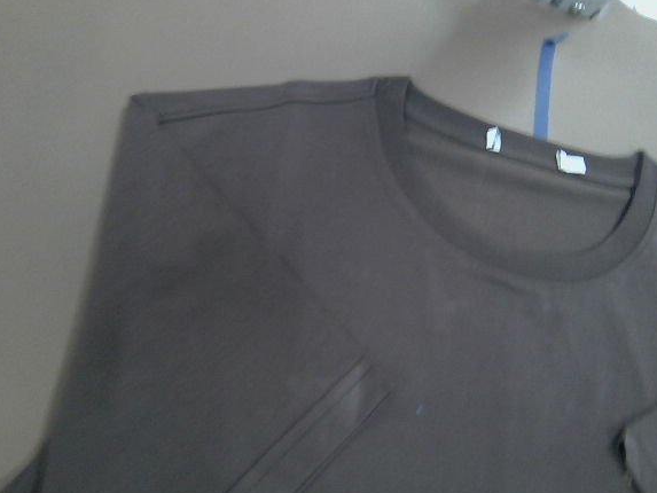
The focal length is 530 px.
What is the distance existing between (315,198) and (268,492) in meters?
0.155

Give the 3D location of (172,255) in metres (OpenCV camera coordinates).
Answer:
(-0.081, 0.005, 0.278)

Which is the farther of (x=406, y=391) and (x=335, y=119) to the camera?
(x=335, y=119)

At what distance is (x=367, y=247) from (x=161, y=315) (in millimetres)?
117

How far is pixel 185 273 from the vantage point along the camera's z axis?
27.7 centimetres

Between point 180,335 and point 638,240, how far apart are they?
287mm

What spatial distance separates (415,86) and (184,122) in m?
0.146

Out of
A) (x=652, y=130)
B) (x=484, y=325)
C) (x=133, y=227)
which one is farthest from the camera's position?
(x=652, y=130)

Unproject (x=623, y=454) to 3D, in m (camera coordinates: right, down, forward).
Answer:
(0.165, 0.117, 0.297)

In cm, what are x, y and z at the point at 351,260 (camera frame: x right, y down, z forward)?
(1.3, 0.8, 29.7)

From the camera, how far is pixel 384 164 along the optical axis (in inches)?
12.61

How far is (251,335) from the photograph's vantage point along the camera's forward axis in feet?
0.901

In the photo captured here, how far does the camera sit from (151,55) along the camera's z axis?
1.010 ft

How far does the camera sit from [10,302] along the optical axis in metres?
0.255

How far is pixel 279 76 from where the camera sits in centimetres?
32.2

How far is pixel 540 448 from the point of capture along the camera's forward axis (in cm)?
28.8

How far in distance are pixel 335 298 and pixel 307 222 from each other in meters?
0.045

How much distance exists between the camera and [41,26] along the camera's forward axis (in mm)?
298

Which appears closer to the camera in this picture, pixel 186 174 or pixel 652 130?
pixel 186 174

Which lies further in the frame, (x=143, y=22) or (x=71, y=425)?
(x=143, y=22)

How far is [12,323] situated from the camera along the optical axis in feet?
0.827

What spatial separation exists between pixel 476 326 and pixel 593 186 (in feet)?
0.433

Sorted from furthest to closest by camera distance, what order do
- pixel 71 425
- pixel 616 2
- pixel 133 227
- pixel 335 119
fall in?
pixel 616 2 > pixel 335 119 > pixel 133 227 > pixel 71 425
